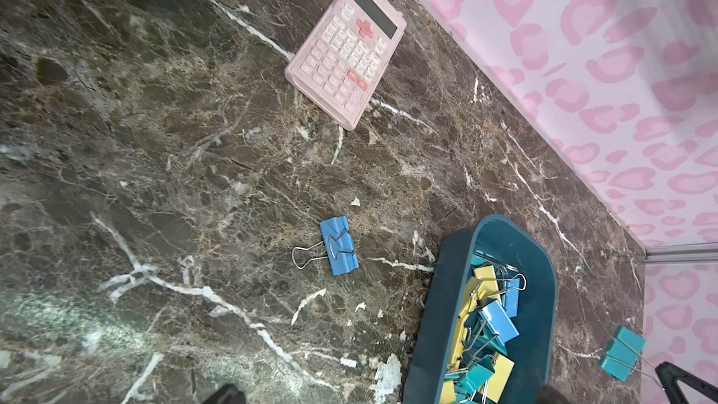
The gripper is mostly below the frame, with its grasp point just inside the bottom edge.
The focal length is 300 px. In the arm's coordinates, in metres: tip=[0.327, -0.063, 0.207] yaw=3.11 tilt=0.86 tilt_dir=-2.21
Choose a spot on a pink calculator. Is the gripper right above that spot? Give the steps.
Pink calculator: pixel (335, 69)
Going straight down, the gripper lands at: (260, 338)
Gap right in the image ≈ 0.048 m
Gap up in the image ≈ 0.242 m
Image right, in the arm's axes = (cos(yaw), sin(yaw)) = (cos(3.11), sin(3.11)) = (-1.000, 0.032)
Image up, in the arm's axes = (-sin(yaw), cos(yaw)) = (-0.032, -1.000)
Move = gap right × image right + gap up × image up = 0.048 × (-1.000, 0.032) + 0.242 × (-0.032, -1.000) = (-0.056, -0.240) m
Goal = tip + move = (0.327, -0.063) + (-0.056, -0.240) = (0.271, -0.303) m
Length of the move = √((-0.056)² + (-0.240)²) = 0.246 m
Lined up (within 0.02 m)? 0.246 ≥ 0.02, so no
